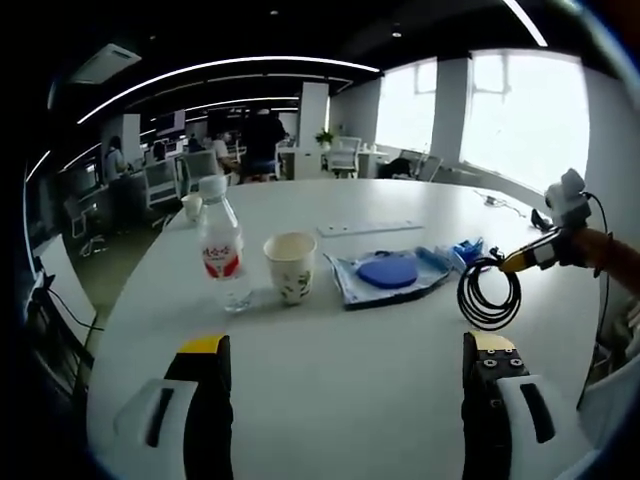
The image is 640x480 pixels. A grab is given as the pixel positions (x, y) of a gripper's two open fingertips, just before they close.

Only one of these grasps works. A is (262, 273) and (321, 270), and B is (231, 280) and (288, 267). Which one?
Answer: A

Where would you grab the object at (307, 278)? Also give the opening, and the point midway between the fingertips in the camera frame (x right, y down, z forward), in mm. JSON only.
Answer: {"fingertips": [[260, 276], [322, 274]], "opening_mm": 80, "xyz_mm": [-62, 36, 262]}

